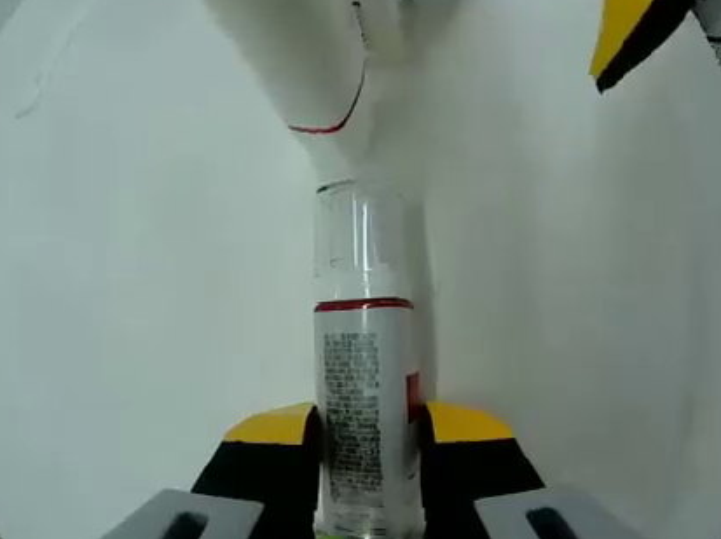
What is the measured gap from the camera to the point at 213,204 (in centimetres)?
15.5

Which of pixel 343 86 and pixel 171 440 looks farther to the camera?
pixel 171 440

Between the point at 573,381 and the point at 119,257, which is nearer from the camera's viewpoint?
the point at 573,381

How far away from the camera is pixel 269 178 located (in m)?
0.153

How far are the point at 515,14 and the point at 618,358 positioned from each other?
175 mm

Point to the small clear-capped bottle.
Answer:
(360, 372)

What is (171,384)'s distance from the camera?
0.469 feet

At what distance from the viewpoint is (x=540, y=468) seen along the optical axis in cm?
11.3

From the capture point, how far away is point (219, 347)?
0.468 ft

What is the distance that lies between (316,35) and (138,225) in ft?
0.452

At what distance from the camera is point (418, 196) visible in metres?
0.140

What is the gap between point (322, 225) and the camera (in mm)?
115

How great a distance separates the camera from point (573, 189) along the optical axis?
130 millimetres

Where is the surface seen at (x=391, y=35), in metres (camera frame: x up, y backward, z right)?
(0.102, -0.138, 0.014)

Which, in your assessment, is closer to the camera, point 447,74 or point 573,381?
point 573,381

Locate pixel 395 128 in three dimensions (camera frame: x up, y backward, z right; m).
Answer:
(0.059, -0.147, 0.015)

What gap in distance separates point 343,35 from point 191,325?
0.417 feet

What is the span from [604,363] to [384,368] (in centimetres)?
8.8
